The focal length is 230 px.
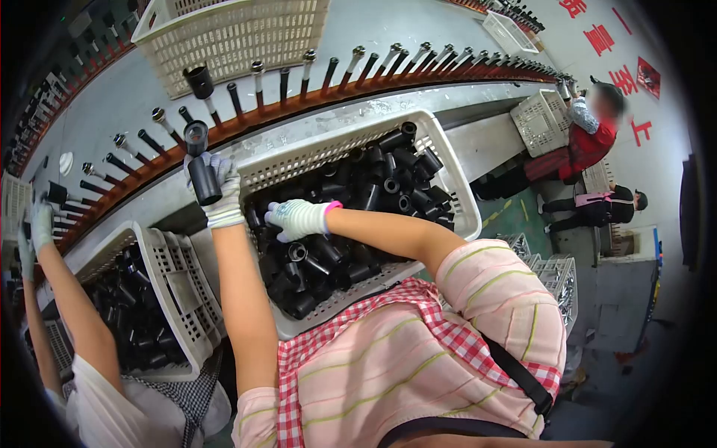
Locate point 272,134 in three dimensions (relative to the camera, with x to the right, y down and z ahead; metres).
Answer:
(-0.183, -0.188, 0.510)

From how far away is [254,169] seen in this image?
426 millimetres

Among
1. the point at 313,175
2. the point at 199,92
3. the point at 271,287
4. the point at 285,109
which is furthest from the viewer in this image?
the point at 313,175

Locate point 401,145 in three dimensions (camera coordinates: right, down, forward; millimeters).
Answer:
(142, -181, 590)

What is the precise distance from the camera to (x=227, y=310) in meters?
0.299

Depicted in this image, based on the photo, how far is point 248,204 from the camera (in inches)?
22.16

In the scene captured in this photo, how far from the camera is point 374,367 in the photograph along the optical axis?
208 millimetres

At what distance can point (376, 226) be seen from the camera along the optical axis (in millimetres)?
393

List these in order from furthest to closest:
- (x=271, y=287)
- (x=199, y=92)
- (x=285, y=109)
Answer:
(x=285, y=109)
(x=271, y=287)
(x=199, y=92)

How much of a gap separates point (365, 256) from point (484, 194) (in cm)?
168.6

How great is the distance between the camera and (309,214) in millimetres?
419

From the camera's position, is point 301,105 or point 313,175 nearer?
point 301,105

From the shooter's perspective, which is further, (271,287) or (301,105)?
(301,105)

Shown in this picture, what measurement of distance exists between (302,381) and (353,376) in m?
0.061

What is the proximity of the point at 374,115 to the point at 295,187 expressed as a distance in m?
0.289

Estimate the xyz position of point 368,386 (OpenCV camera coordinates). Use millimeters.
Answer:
(21, 182, 189)

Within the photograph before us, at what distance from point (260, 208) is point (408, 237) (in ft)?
1.242

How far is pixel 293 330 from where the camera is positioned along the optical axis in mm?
387

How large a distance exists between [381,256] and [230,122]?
480mm

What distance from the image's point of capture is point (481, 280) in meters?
0.222

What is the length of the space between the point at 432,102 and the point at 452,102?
0.331ft

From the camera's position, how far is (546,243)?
2.000 meters

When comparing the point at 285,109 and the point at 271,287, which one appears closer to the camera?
the point at 271,287
